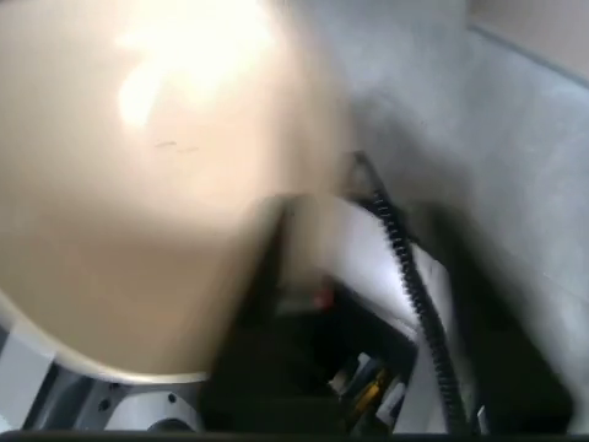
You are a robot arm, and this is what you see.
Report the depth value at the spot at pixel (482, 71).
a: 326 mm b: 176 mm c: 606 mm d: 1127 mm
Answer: c
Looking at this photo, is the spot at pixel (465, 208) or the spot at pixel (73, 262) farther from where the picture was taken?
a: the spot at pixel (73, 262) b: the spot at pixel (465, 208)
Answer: b
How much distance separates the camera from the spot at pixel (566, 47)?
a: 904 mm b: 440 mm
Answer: b
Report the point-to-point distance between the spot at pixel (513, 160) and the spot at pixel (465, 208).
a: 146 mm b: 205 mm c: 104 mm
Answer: c
